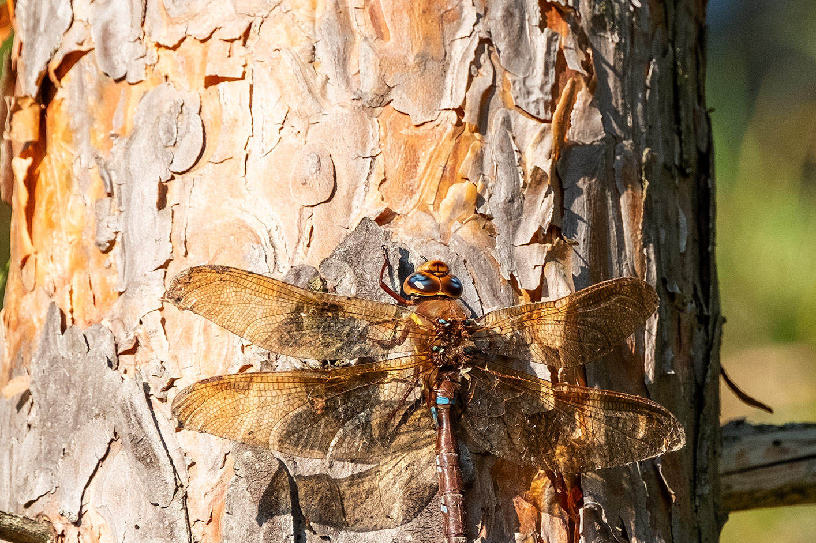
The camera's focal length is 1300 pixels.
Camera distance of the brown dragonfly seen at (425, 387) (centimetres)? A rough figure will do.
About 23 centimetres.
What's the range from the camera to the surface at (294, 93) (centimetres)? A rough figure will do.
About 22 centimetres.
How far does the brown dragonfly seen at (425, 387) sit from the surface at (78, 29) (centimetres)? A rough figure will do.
About 9 centimetres.
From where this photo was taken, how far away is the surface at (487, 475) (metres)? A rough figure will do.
About 0.21 metres.
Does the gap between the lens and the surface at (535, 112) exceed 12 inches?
No.
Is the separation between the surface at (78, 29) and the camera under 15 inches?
Yes.
